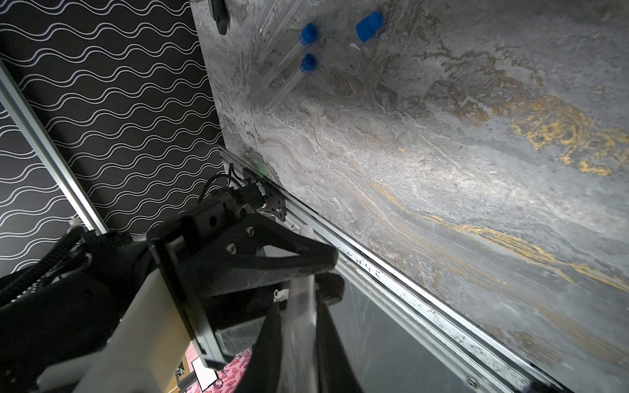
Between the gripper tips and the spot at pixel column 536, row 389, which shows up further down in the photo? the spot at pixel column 536, row 389
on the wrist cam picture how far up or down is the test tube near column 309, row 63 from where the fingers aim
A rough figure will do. up: 100 mm
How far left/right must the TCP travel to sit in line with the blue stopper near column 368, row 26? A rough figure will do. right: 56 mm
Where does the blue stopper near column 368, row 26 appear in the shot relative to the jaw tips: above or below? above
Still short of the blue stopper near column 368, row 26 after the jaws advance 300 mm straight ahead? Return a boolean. false
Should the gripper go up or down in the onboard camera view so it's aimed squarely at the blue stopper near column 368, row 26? up
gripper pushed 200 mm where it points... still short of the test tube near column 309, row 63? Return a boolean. true
